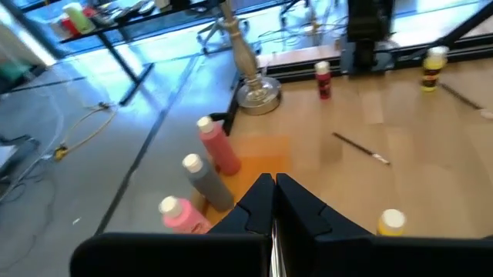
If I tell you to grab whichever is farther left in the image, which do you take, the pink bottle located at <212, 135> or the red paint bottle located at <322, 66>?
The pink bottle

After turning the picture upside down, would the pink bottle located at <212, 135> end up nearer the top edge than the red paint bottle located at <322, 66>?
Yes

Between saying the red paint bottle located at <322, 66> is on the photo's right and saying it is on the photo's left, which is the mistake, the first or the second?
The second

